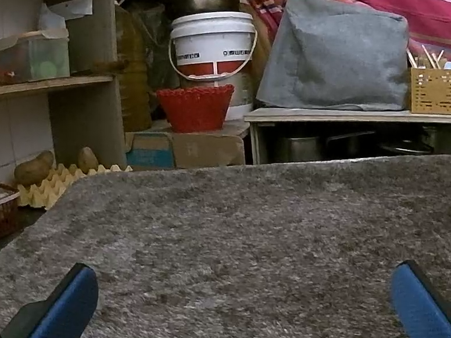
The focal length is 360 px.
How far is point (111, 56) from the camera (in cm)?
91.7
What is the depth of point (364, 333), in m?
0.23
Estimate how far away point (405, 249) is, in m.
0.33
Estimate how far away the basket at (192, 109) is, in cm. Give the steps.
Actual size ≈ 18.5 cm
Opposite edges: (165, 112), (228, 106)
Apparent size = √((228 - 165)² + (112 - 106)²) = 63 px
Distance from the camera = focal length × actual size / apparent size = 360 × 18.5 / 63 = 105.7 cm
